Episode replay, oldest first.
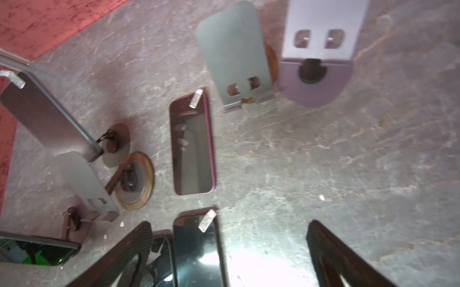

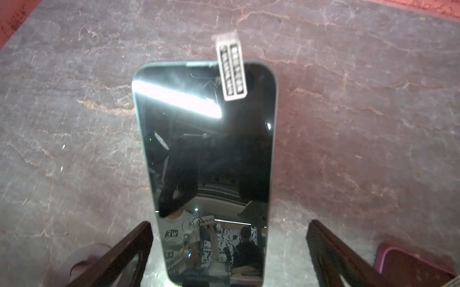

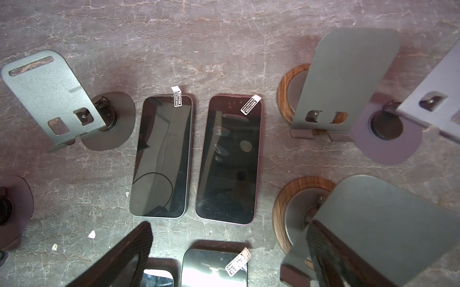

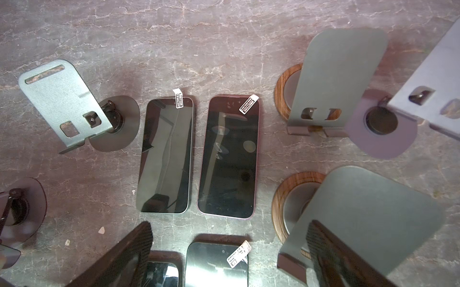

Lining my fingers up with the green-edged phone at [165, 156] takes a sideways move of 8.1cm left.
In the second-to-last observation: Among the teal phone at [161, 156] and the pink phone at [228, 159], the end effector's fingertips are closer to the pink phone.
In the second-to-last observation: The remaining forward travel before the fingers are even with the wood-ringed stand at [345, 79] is 9.7cm.
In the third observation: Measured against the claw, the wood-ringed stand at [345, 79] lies right.
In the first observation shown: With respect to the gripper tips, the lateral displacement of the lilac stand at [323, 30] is 8.6cm right.
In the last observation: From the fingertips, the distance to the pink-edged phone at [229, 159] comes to 11.6cm.
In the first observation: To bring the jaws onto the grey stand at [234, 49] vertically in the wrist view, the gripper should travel 9.0cm up.
